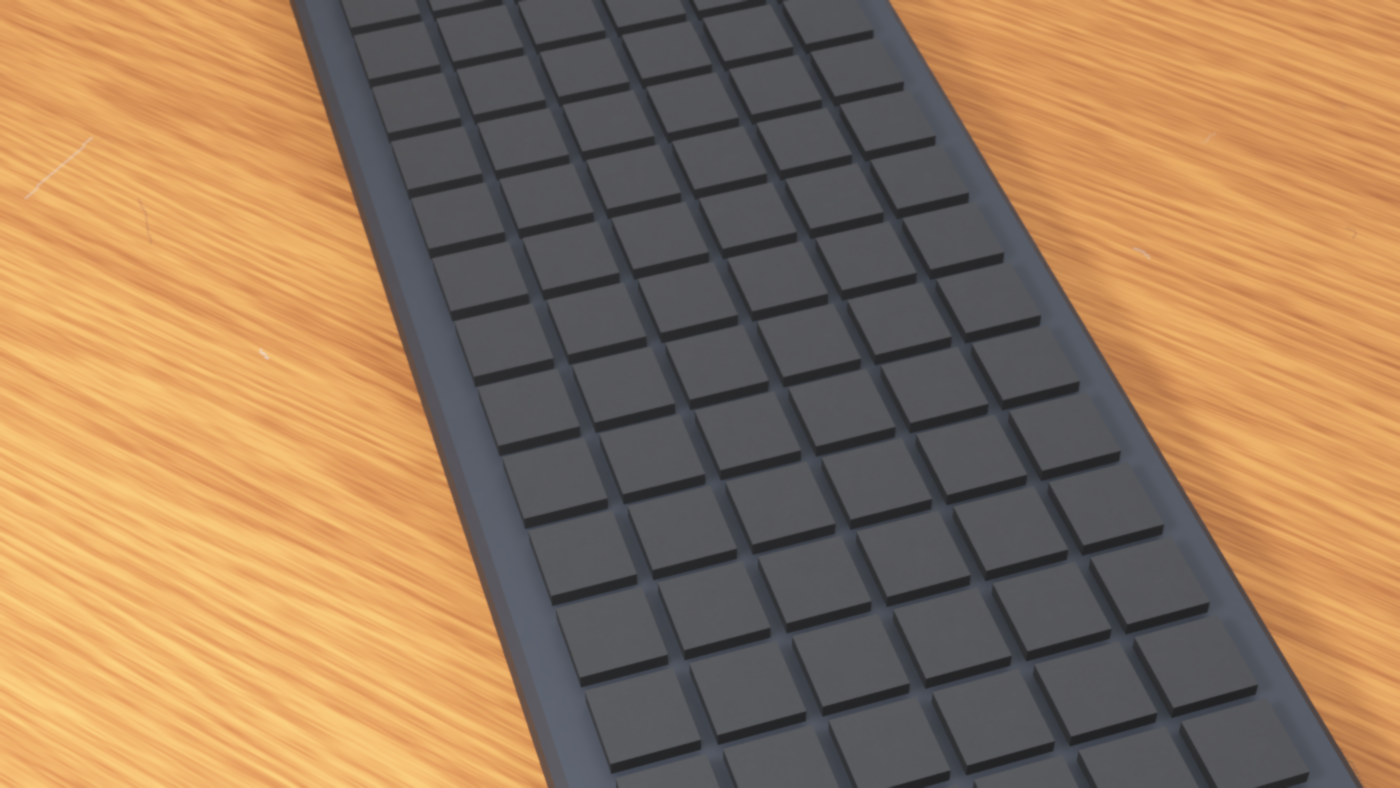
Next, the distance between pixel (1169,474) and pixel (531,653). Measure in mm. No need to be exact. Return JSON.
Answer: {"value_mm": 125}
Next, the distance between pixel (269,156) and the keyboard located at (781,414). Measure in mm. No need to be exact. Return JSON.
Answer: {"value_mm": 148}
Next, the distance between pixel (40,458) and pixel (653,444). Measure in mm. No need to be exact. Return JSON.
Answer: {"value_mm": 124}
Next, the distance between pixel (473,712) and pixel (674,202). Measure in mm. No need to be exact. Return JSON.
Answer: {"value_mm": 126}
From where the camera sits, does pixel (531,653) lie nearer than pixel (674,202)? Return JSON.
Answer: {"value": true}
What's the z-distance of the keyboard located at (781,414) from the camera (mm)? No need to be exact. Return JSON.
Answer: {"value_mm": 466}
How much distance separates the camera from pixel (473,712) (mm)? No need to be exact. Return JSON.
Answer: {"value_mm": 441}
